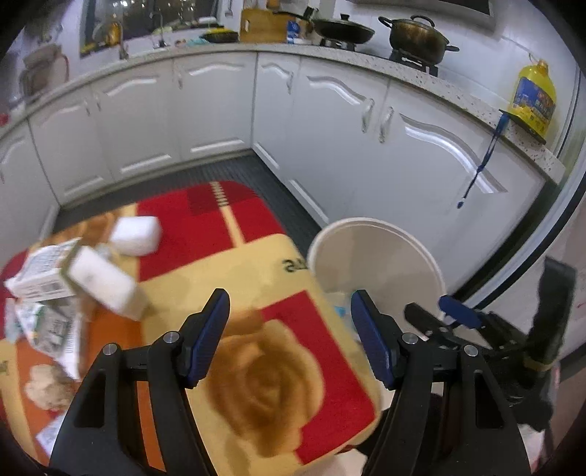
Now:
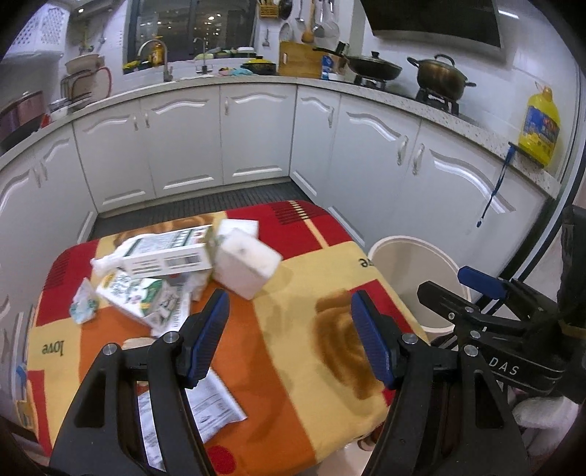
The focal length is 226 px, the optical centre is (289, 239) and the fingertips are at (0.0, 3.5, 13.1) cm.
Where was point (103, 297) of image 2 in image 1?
[19, 319]
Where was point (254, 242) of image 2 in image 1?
[105, 264]
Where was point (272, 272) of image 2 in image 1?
[123, 303]
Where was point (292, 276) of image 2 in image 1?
[189, 288]
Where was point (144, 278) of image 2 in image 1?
[35, 302]
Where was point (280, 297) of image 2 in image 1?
[171, 318]
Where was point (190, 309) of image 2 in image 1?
[86, 331]
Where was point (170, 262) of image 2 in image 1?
[44, 288]
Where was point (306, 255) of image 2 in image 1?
[212, 257]
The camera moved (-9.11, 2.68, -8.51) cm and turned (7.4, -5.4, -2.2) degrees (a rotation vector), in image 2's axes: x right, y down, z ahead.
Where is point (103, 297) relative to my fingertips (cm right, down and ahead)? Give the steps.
Match in image 1: (19, 319)
Lens distortion: too large to triangulate
Depth by eye: about 20.0 cm
Right of the camera: about -22.9 cm
Down from the camera: about 7.1 cm
Offset = (right, down, depth) - fingertips = (-22.9, 7.1, 20.0) - (0.0, 3.5, 13.1) = (-22.9, 3.6, 6.9) cm
Between the fingers? no
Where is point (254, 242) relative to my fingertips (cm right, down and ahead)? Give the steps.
Match in image 1: (105, 264)
Lens distortion: too large to triangulate
Depth by eye: about 21.5 cm
Right of the camera = (x - centre x) * depth / focal length = (254 - 289) * 21.5 / 226 = -3.3 cm
Down from the camera = (y - centre y) * depth / focal length = (242 - 239) * 21.5 / 226 = 0.3 cm
Offset = (right, down, depth) - fingertips = (-3.3, 0.3, 21.5) - (0.0, 3.5, 13.1) = (-3.3, -3.2, 8.4) cm
Between the fingers? no
